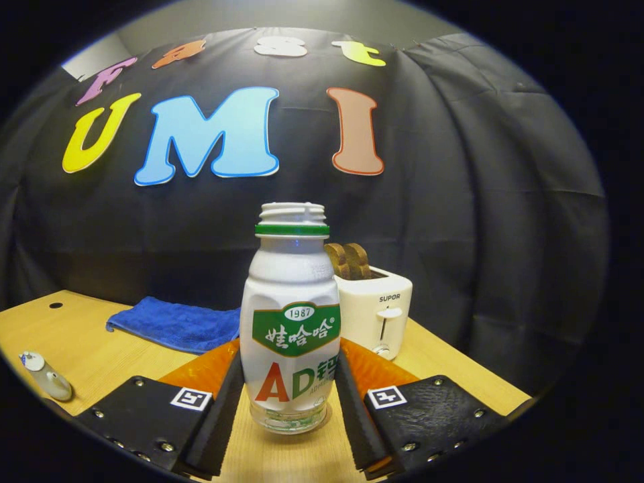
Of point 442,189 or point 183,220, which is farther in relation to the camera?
point 442,189

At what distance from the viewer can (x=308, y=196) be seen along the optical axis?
462 millimetres

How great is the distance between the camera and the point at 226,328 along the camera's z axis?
1.152 feet

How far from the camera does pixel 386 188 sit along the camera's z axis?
519 millimetres

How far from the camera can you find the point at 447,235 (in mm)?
516

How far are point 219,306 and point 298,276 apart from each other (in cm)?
44.8

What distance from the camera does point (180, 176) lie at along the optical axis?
37.7 cm

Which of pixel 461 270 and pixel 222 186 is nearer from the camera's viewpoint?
pixel 222 186

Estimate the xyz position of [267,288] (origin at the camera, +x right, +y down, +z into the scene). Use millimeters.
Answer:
(-23, 24, 90)

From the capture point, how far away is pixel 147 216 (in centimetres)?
36.8

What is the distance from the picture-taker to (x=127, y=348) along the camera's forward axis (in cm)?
21.6

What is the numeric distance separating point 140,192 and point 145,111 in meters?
0.29

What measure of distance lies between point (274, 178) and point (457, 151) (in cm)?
53.8

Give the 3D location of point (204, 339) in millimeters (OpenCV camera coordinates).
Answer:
(-207, 206, 310)

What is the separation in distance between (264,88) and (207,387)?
640 mm

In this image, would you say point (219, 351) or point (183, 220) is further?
point (183, 220)

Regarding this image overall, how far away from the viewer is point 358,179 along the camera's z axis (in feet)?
1.63

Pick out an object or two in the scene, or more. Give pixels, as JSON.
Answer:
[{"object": "water bottle", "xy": [290, 322]}]
